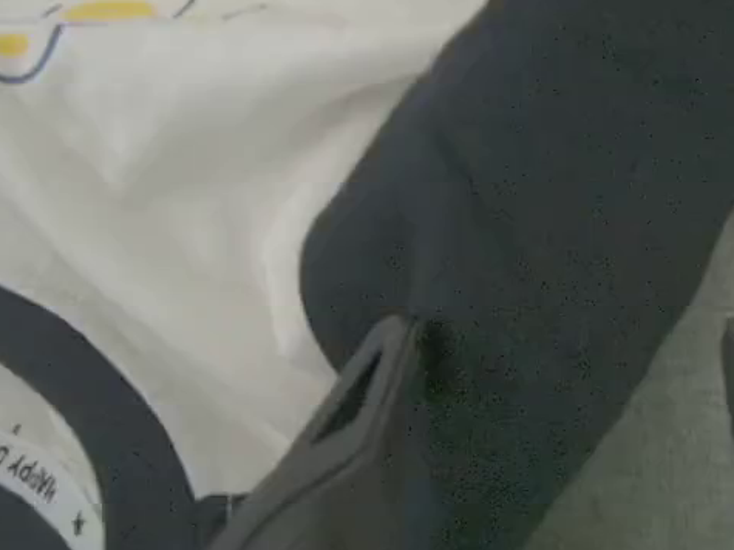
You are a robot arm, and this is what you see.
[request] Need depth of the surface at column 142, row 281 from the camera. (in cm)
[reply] Estimated at 15.9 centimeters.
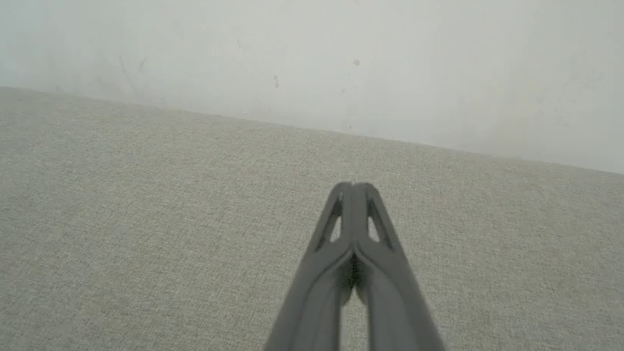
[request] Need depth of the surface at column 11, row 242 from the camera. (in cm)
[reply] Estimated at 29.5 centimeters.
